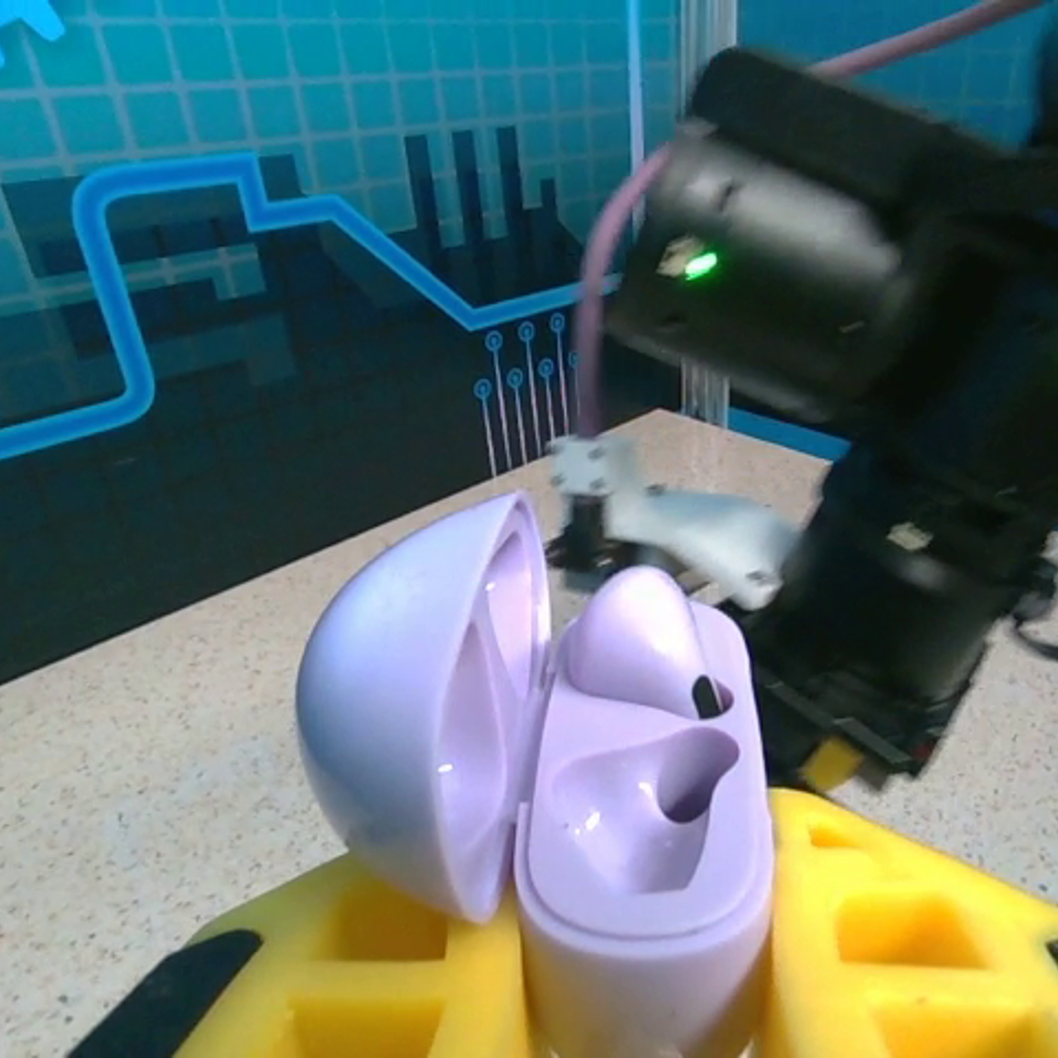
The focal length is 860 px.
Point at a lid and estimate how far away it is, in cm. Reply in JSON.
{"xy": [426, 655], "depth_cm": 6.1}
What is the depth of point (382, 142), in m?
0.631
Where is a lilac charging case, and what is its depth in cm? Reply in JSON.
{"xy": [486, 754], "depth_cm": 6.8}
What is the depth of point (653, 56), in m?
0.783
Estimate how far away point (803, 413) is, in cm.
20.2
